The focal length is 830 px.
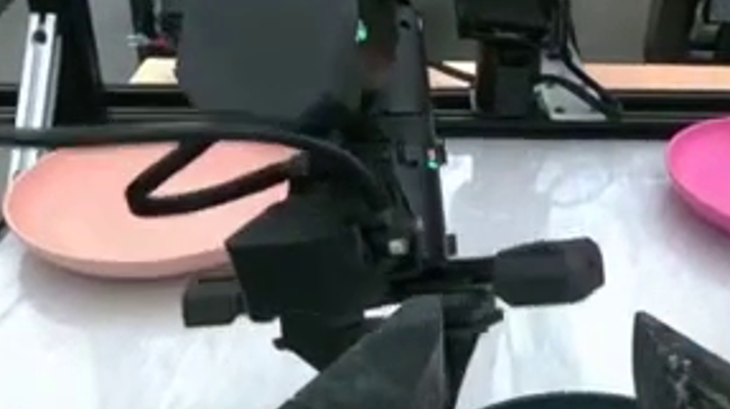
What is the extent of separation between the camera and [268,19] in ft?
0.88

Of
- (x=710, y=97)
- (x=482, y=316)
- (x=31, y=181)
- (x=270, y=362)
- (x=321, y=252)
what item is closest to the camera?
(x=321, y=252)

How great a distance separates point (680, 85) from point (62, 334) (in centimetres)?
57.6

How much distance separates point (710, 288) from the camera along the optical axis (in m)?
0.48

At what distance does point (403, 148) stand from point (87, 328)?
0.802ft

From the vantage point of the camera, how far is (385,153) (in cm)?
30.4

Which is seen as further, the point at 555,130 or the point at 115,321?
the point at 555,130

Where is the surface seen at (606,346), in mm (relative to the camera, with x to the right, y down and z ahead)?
(133, 78, 442)

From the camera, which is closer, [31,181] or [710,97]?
[31,181]

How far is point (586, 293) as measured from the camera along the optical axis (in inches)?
11.70

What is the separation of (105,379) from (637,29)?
2.81 metres

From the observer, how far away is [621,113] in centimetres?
65.6

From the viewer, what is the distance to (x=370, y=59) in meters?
0.28

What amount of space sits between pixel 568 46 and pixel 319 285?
1.488 ft

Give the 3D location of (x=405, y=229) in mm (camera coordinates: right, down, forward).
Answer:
(16, 9, 302)

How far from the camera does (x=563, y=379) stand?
42.3cm

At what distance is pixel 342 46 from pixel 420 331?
0.18 metres

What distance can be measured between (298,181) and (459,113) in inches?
15.18

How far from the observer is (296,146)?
267 millimetres

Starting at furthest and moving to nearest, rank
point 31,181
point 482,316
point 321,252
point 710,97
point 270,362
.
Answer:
1. point 710,97
2. point 31,181
3. point 270,362
4. point 482,316
5. point 321,252

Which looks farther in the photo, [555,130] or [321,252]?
[555,130]

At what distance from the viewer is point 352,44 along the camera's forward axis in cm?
26.5

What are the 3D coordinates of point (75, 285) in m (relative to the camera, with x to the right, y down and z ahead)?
(-0.169, 0.048, 0.503)
